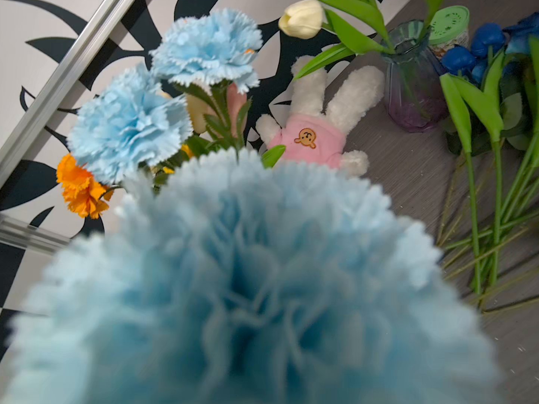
The pale-blue ruffled fabric carnation at (x=134, y=126) width? (in meters) Leave out the unit.
Answer:
0.06
need distance the purple vase at (x=414, y=100) to the plush bunny at (x=312, y=134)
(in meters) Leave out the unit.
Answer:
0.15
farther from camera: the pale-blue ruffled fabric carnation at (x=134, y=126) or the plush bunny at (x=312, y=134)?
Answer:
plush bunny
